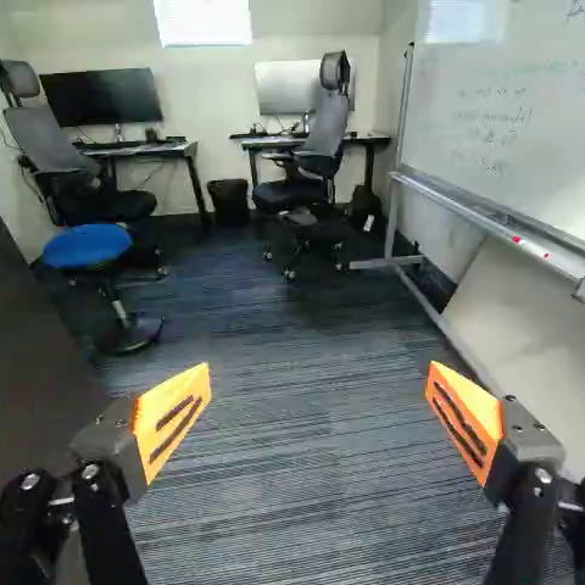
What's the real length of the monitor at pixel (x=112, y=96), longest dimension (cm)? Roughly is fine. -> It measures roughly 79 centimetres.
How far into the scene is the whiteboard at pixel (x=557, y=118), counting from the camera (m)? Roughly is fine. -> The whiteboard at pixel (x=557, y=118) sits about 0.73 metres away.
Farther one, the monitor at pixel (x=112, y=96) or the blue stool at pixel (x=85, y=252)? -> It's the monitor.
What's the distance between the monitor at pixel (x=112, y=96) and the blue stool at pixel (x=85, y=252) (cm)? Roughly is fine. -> Straight line: 187 centimetres.
